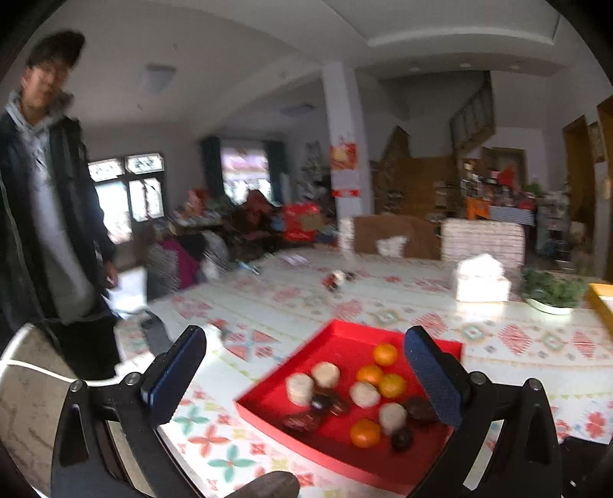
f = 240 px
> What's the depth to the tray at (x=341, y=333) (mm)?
406 mm
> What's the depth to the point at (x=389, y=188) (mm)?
3859 mm
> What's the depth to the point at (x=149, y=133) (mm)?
3946 mm
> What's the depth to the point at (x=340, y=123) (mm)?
2558 mm
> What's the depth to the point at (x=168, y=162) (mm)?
4504 mm
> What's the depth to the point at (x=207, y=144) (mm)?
5185 mm
